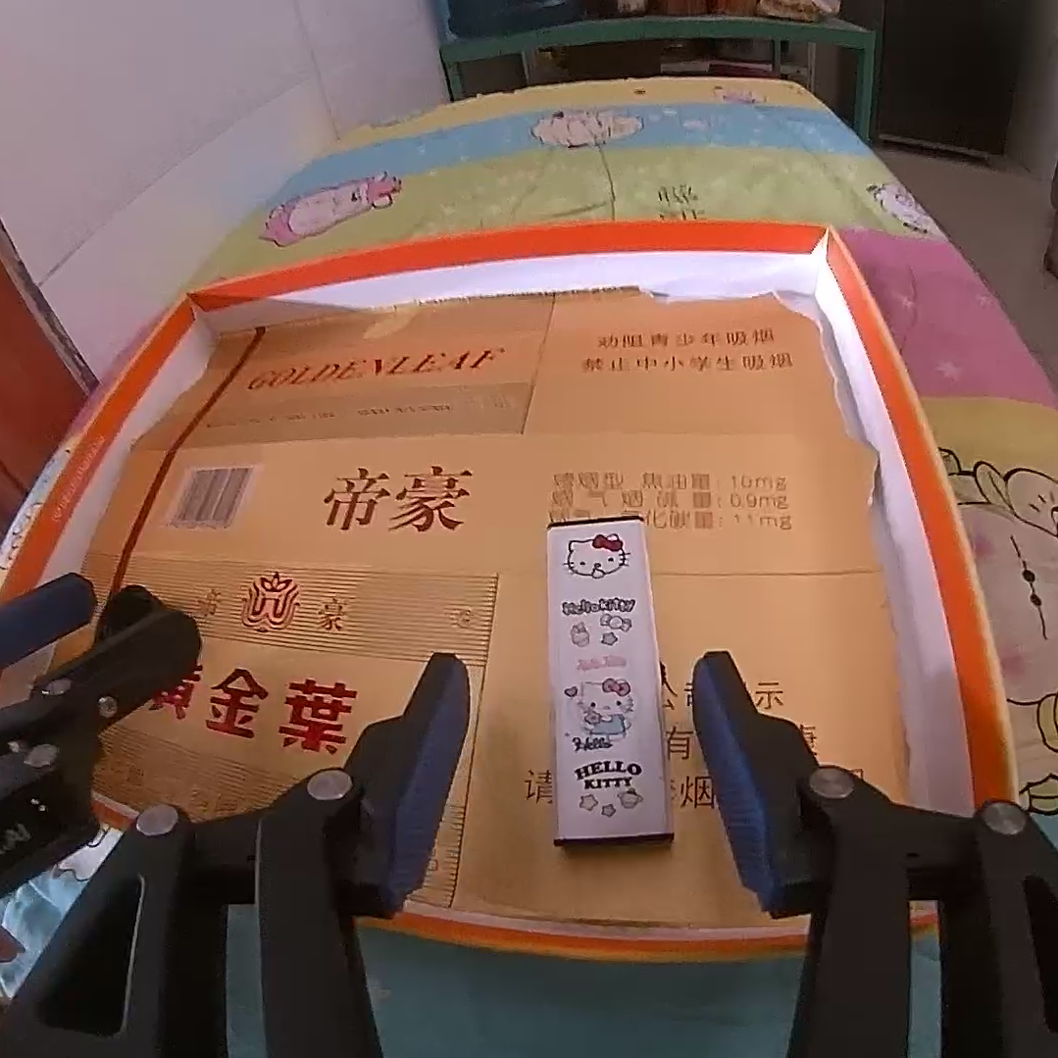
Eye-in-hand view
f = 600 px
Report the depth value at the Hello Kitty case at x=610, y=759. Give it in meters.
roughly 0.118 m

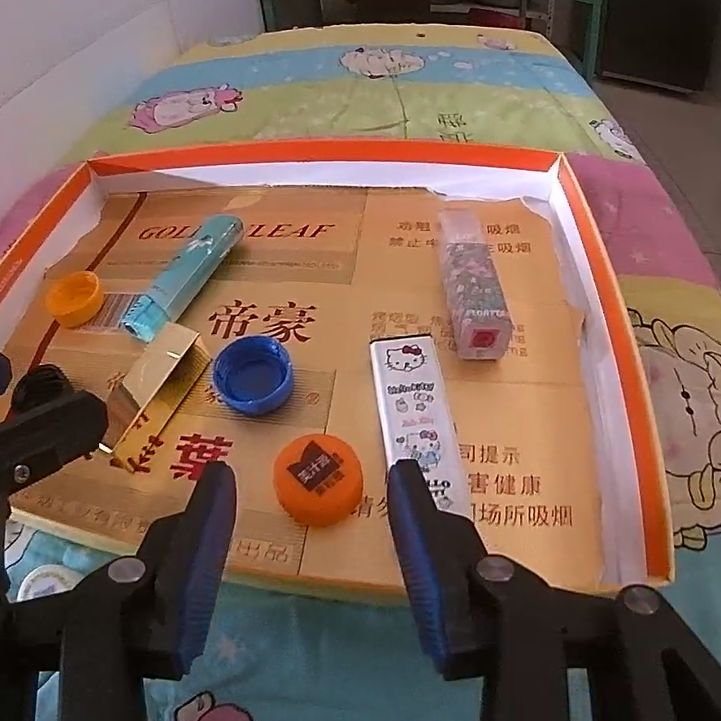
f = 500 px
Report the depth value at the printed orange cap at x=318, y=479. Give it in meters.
roughly 0.158 m

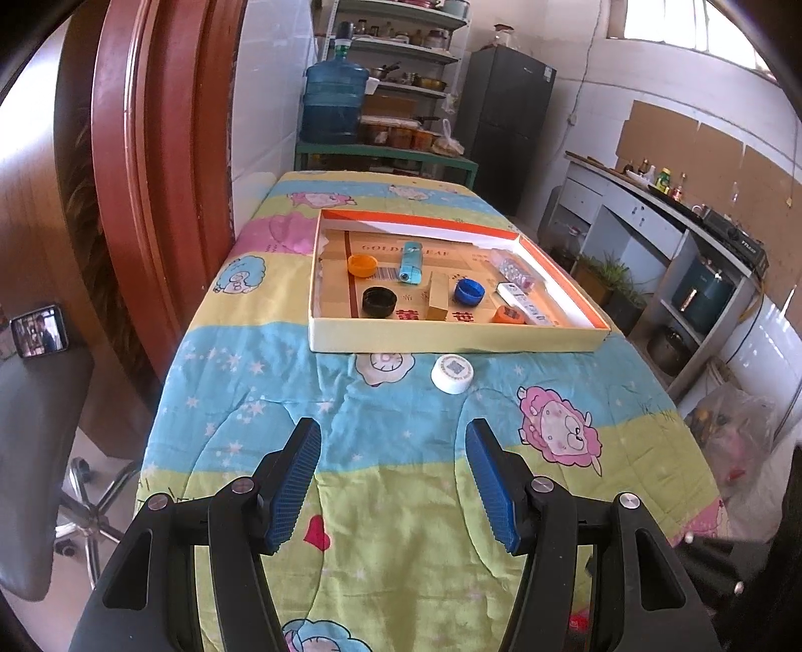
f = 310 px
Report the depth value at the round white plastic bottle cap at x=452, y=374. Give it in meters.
roughly 0.218 m

